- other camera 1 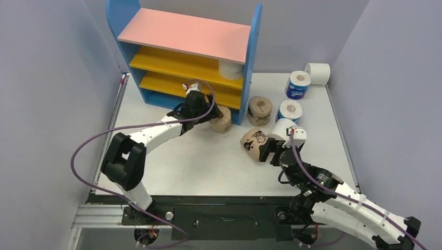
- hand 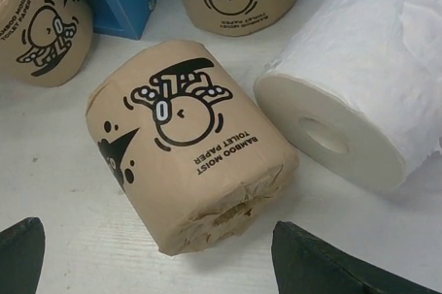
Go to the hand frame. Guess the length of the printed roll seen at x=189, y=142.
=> 14.3 centimeters
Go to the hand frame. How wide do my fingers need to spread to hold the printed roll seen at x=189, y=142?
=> 9.8 centimeters
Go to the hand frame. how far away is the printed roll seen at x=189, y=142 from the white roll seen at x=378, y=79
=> 10.5 centimeters
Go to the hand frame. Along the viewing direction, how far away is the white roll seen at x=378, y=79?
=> 21.8 centimeters
